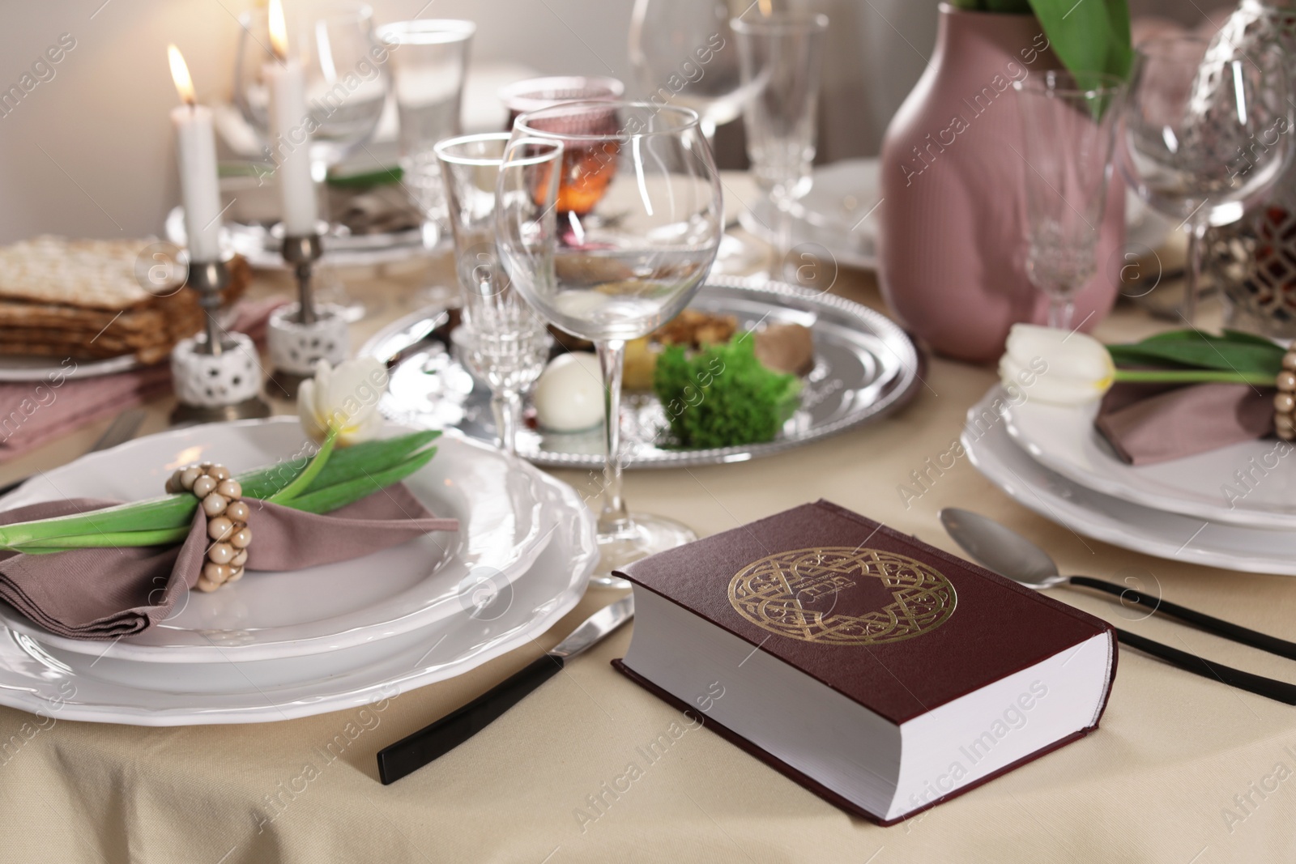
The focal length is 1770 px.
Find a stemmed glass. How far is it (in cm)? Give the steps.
Pixel: (613, 250)
Edges: (606, 103), (628, 561)
Span in the image = √((628 - 606)² + (561 - 103)²) = 459 px
True span ≈ 19.7 cm
Distance from the camera = focal length · true span / span in the image = 1770 · 19.7 / 459 = 76.0 cm
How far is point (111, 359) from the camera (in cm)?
103.6
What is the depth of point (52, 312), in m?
1.039
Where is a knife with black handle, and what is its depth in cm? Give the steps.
Pixel: (496, 699)
Edges: (379, 776), (633, 605)
Span in the image = √((633 - 379)² + (776 - 605)²) = 306 px
True span ≈ 11.9 cm
Distance from the camera = focal length · true span / span in the image = 1770 · 11.9 / 306 = 68.8 cm
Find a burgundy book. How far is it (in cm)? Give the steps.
Pixel: (866, 657)
Edges: (637, 610), (1103, 708)
Span in the image = √((1103 - 637)² + (708 - 610)²) = 476 px
True span ≈ 18.0 cm
Distance from the camera = focal length · true span / span in the image = 1770 · 18.0 / 476 = 66.9 cm
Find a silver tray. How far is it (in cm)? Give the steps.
Pixel: (827, 397)
Edges: (384, 397), (920, 362)
Span in the image = √((920 - 384)² + (397 - 362)²) = 537 px
True span ≈ 31.8 cm
Distance from the camera = focal length · true span / span in the image = 1770 · 31.8 / 537 = 104.8 cm
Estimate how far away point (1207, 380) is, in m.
0.882
